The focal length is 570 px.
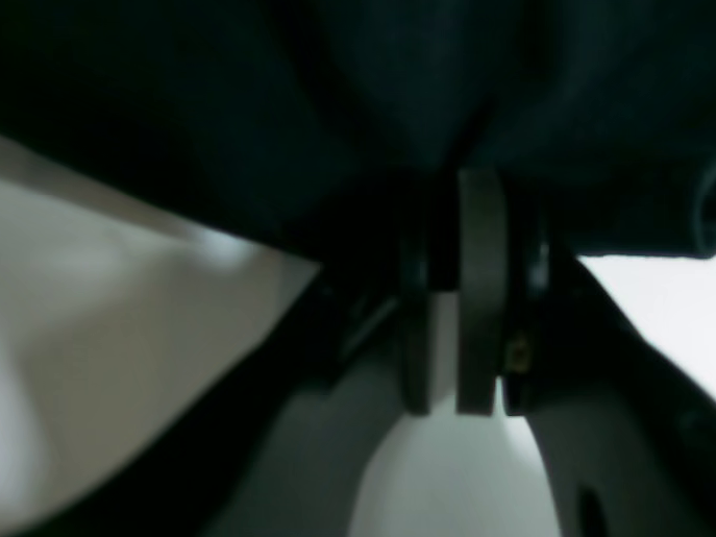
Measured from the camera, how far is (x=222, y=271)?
12.7 cm

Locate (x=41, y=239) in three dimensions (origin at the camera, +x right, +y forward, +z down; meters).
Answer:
(-0.064, 0.132, -0.006)

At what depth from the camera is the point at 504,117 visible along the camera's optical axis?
130mm

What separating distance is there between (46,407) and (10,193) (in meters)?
0.05

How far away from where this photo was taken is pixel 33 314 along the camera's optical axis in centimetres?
12.7

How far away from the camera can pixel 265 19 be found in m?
0.13

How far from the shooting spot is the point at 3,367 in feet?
0.41

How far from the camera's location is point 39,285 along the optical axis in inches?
5.08

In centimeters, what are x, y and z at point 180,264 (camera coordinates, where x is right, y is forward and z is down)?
(-3.6, 12.9, -0.1)

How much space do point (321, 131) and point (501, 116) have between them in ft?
0.14

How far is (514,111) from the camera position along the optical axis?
0.427ft

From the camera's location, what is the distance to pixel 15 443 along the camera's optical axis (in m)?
0.12

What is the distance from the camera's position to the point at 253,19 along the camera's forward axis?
131 millimetres

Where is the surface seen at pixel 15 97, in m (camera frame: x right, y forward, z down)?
(-0.069, 0.130, -0.036)
